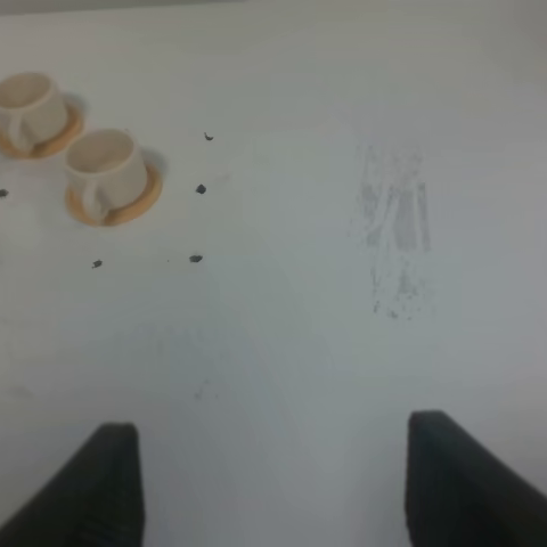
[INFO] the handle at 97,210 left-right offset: left by 4 in
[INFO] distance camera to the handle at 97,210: 20 in
